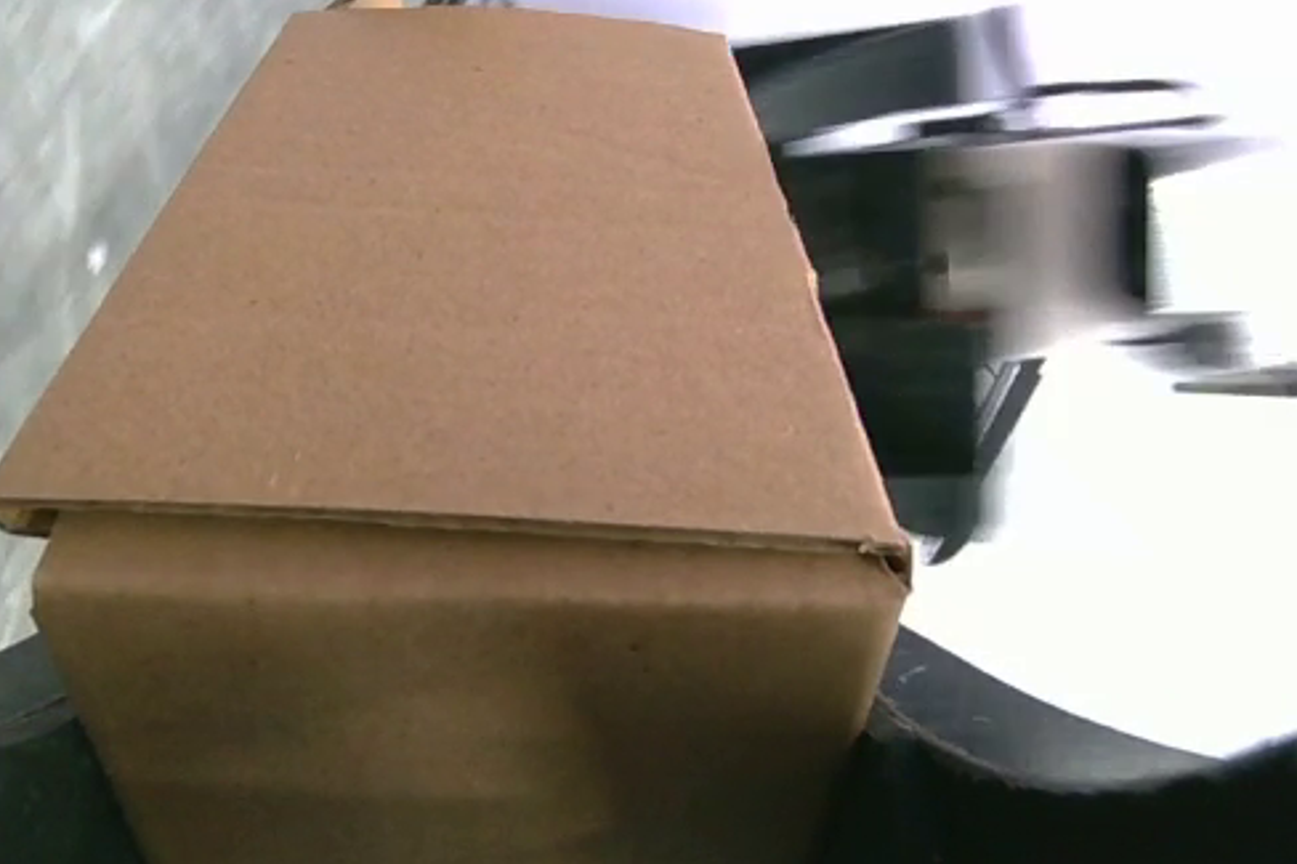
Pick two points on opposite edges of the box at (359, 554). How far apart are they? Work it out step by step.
True size ≈ 6.1 cm
Endpoints: (70, 689), (827, 338)
Size in pixels = √((827 − 70)² + (689 − 338)²) = 834 px
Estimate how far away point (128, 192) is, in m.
0.38
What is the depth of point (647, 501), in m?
0.07
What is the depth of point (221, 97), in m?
0.44
